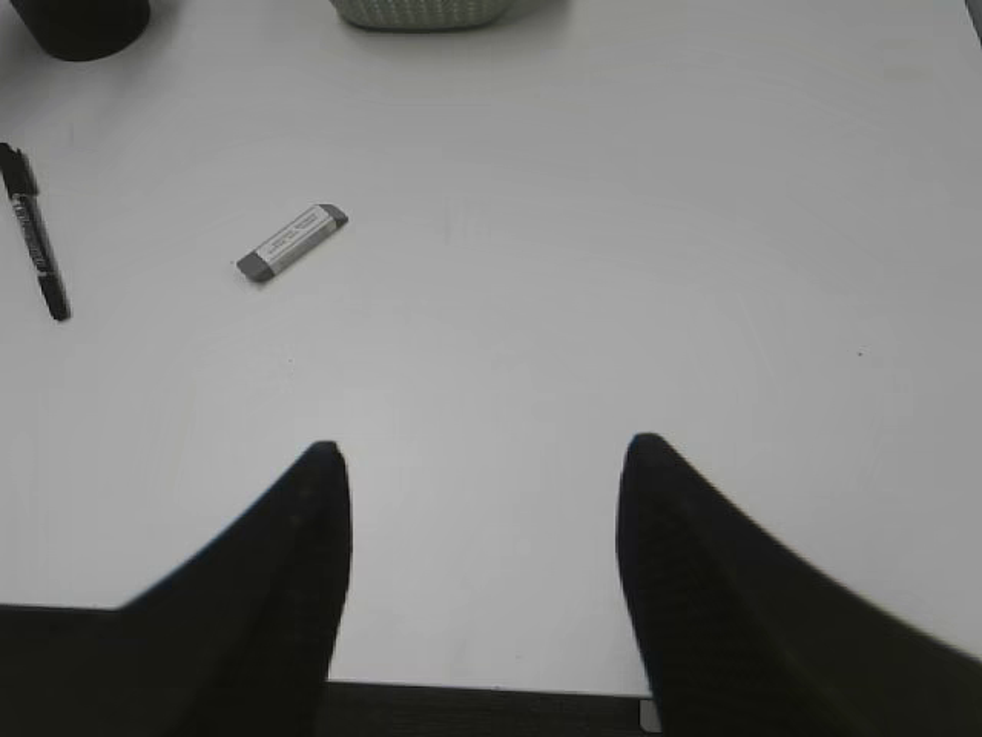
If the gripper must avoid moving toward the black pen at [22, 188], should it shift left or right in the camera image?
Right
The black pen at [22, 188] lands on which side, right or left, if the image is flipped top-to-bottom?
Left
